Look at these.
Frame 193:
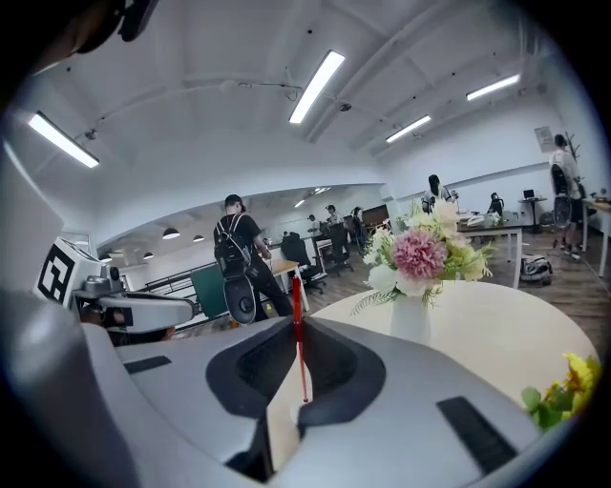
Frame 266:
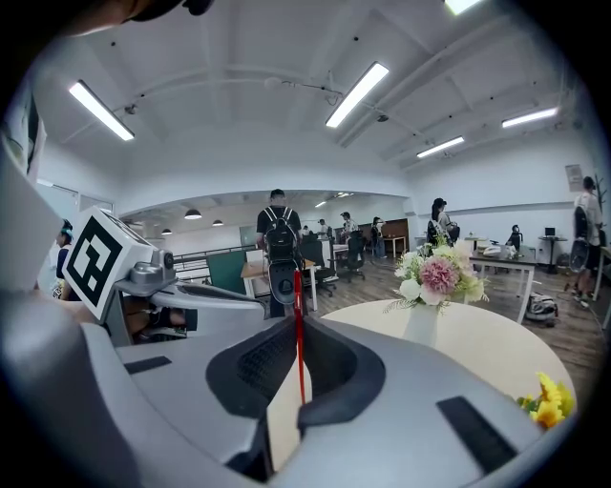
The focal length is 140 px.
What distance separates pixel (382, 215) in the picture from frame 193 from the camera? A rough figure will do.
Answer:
4.6 meters.
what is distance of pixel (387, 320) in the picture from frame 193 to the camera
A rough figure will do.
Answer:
0.4 meters.
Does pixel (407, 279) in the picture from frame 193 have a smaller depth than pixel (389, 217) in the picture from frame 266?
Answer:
Yes.
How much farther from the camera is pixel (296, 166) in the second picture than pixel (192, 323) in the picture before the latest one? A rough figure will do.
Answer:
0.8 meters.
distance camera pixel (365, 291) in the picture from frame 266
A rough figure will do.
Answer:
2.4 meters.
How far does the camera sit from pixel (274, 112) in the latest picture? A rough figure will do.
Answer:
2.1 meters.
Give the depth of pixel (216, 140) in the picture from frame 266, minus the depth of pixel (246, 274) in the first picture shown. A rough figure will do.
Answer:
0.9 meters.
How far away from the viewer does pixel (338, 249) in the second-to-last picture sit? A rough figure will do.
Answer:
2.8 meters.
